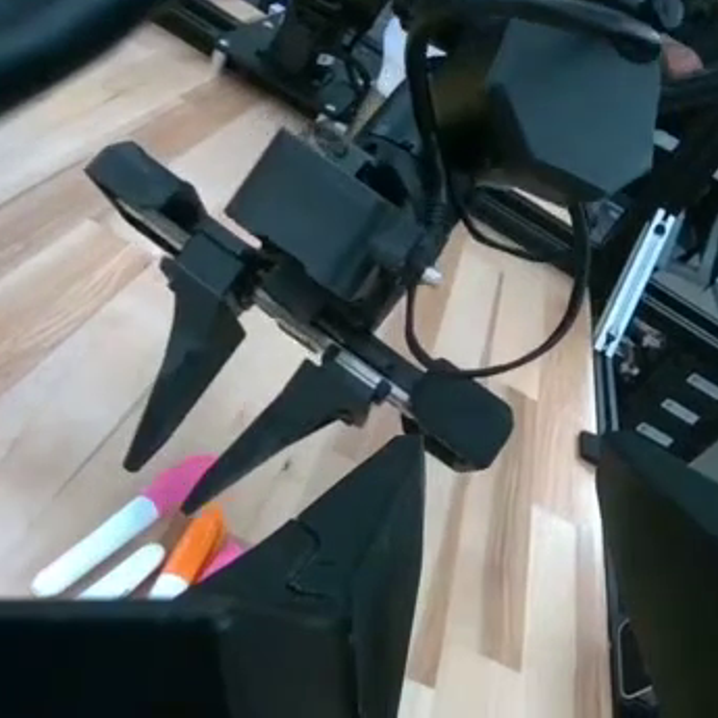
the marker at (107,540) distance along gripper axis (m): 0.12
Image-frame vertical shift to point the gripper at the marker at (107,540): down
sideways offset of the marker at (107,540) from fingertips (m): 0.14 to the left
